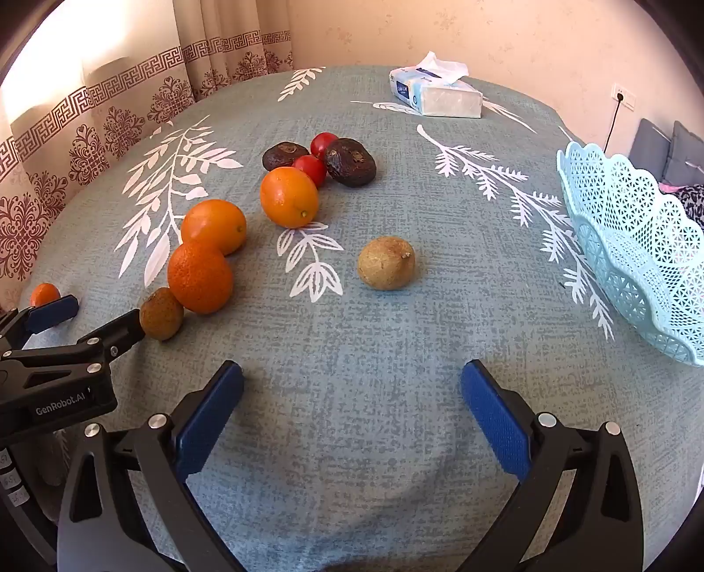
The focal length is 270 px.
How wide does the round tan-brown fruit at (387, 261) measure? ~2.7 centimeters.
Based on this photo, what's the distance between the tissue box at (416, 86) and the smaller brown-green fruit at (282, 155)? ~20.6 centimeters.
